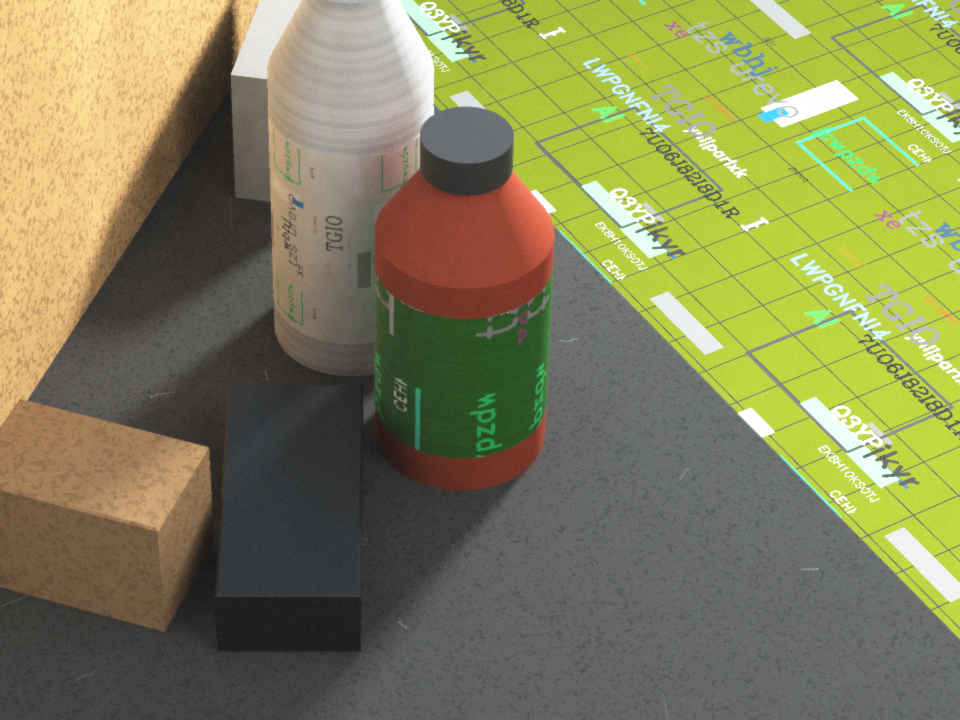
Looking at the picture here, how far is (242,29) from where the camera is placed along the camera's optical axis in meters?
1.21

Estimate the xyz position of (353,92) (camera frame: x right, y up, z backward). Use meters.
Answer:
(-0.041, 0.088, -1.007)

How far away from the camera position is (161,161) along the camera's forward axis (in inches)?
45.31

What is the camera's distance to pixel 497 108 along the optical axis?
2.27 meters

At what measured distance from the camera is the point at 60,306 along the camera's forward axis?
108.2cm

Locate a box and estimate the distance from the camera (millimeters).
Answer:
(101, 514), 963 millimeters

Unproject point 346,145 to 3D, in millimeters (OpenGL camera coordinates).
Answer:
(-44, 71, -1016)

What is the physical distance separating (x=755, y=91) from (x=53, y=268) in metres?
1.29

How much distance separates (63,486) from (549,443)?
180 mm

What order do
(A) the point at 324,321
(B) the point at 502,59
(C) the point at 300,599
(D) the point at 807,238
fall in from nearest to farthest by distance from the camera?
(C) the point at 300,599 < (A) the point at 324,321 < (D) the point at 807,238 < (B) the point at 502,59

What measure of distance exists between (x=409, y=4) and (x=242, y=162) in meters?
1.24

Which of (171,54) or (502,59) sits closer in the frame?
(171,54)

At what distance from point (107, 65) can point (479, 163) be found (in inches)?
6.80

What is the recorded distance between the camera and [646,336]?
1104 mm

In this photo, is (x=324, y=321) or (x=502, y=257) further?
(x=324, y=321)

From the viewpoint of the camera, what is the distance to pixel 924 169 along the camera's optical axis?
2229 millimetres

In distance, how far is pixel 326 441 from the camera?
3.345 feet

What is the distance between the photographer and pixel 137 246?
3.725 feet
